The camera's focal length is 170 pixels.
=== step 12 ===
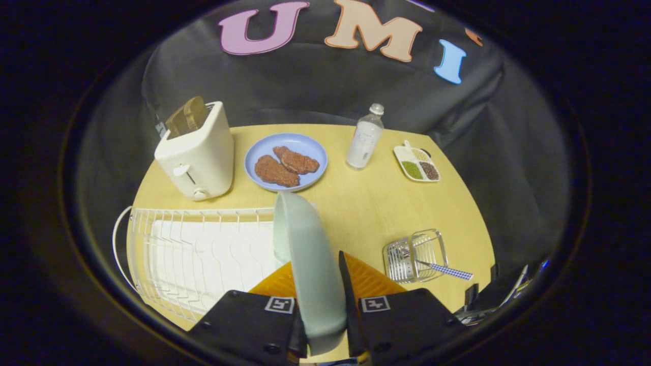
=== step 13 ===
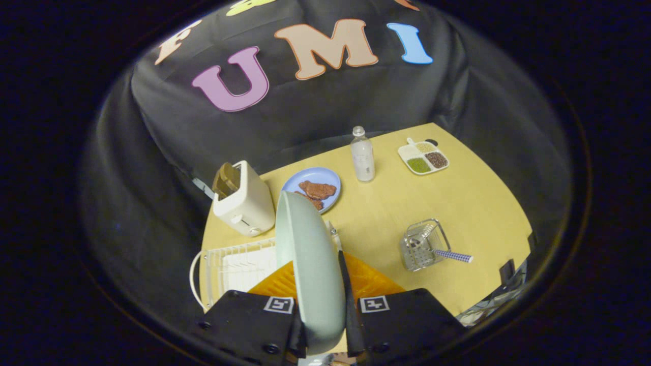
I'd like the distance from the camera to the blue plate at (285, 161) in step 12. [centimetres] Depth: 36.9cm.
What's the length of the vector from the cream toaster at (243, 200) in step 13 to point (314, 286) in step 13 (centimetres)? Roughly 35.5cm.
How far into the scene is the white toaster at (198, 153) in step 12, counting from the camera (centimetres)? Its depth is about 20.3cm.
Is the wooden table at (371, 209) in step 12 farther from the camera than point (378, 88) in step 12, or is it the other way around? Point (378, 88) in step 12, it's more distant.
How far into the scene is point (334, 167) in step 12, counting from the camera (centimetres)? About 40.7cm from the camera.
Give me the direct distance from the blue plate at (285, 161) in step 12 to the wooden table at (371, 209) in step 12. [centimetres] My estimate is 22.6cm.
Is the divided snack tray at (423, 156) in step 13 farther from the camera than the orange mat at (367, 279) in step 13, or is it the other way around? The divided snack tray.
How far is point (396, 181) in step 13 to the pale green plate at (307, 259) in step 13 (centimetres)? The distance is about 45.1cm.
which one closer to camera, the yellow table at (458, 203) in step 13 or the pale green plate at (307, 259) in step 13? The pale green plate, I think.
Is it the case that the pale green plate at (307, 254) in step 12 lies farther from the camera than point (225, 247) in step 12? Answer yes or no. No
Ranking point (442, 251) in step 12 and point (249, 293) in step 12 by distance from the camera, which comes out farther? Point (442, 251) in step 12 is more distant.
